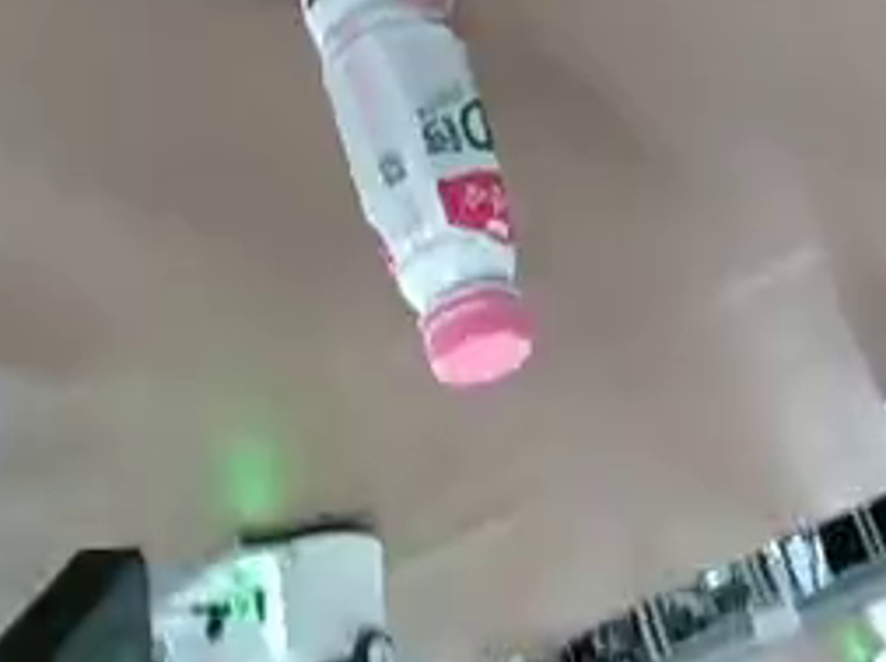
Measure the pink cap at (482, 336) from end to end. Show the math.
True size ≈ 4.0 cm
Endpoints: (425, 336), (530, 336)
Size in pixels = 530 − 425 = 105 px
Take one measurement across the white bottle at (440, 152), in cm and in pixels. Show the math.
True size ≈ 5.7 cm
Endpoints: (352, 177), (491, 138)
Size in pixels = √((491 − 352)² + (177 − 138)²) = 144 px
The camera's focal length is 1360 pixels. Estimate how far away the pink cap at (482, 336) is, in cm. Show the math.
Distance = focal length × true size ÷ size in pixels = 1360 × 4.0 ÷ 105 = 51.8 cm
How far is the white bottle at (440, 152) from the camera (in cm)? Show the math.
Distance = focal length × true size ÷ size in pixels = 1360 × 5.7 ÷ 144 = 53.8 cm
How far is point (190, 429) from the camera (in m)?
0.94
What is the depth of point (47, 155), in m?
0.65
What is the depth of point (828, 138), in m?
0.89
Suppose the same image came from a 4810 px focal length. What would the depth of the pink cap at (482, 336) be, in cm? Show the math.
Distance = focal length × true size ÷ size in pixels = 4810 × 4.0 ÷ 105 = 183.2 cm
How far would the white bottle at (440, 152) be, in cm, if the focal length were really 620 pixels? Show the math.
Distance = focal length × true size ÷ size in pixels = 620 × 5.7 ÷ 144 = 24.5 cm
